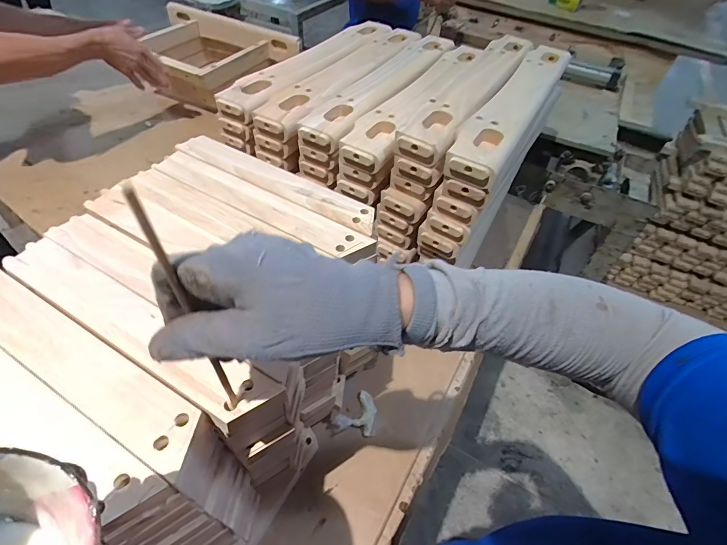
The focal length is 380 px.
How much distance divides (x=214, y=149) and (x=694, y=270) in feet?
5.995

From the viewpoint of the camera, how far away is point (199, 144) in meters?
0.496

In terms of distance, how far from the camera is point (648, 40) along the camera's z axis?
148.7cm

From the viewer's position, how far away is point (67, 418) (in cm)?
26.4

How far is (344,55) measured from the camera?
0.709 m

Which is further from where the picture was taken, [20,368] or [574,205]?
[574,205]

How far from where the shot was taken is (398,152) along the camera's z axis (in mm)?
498

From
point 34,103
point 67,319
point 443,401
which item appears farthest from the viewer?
point 34,103

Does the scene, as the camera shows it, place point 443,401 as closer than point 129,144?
Yes

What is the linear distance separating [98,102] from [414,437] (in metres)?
1.240

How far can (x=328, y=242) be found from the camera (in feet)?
1.288

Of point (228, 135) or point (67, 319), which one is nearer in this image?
point (67, 319)

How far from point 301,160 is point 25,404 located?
437 millimetres

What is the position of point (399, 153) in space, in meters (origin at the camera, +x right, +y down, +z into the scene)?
(0.048, -0.156, 0.497)

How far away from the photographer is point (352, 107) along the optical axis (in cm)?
57.8

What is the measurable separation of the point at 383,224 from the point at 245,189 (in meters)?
0.221

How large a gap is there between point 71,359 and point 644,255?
1.875 m

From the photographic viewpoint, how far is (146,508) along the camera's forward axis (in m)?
0.246

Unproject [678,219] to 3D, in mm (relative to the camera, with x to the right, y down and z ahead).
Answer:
(1205, -204, 1452)

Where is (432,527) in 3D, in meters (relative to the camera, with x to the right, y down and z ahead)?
(0.210, 0.775, 1.150)

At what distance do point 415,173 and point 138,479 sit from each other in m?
0.425

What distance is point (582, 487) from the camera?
125.0 centimetres

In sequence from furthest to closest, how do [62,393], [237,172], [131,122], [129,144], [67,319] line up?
[131,122]
[129,144]
[237,172]
[67,319]
[62,393]
